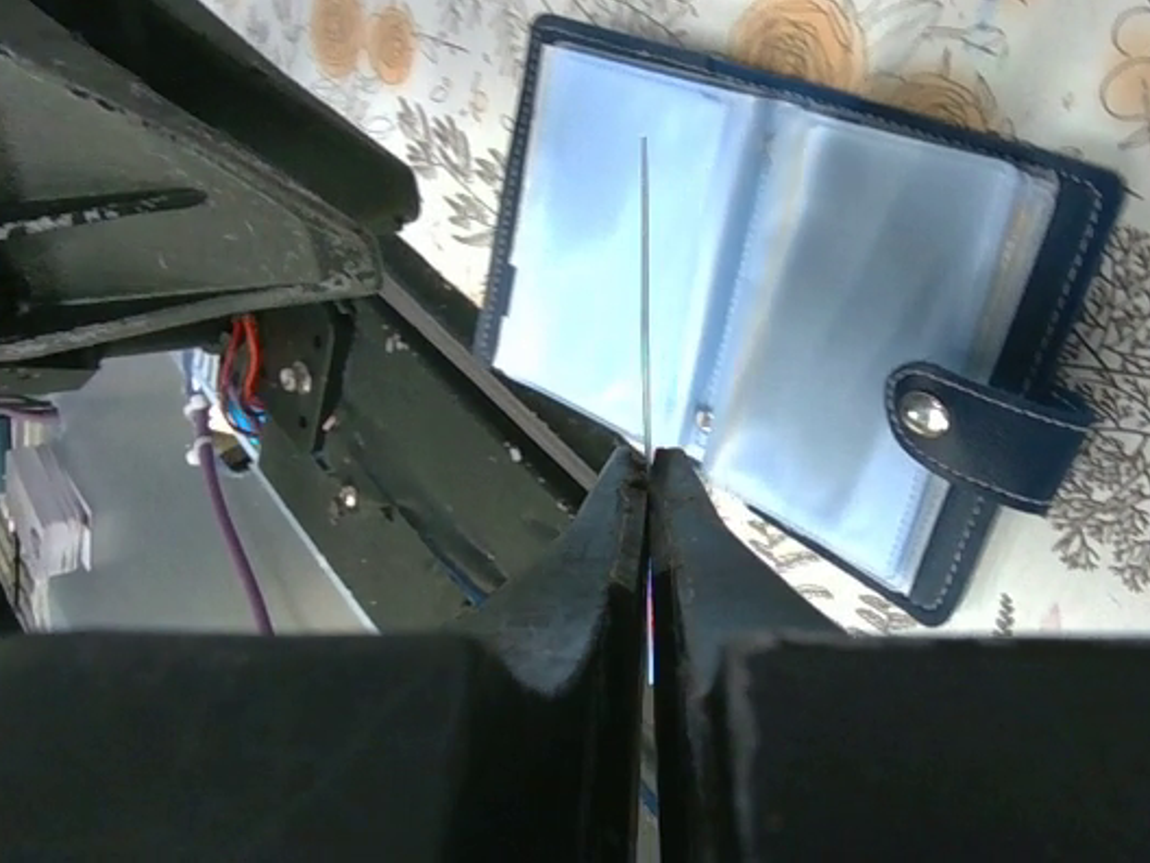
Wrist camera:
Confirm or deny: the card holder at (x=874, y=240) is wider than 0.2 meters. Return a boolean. false
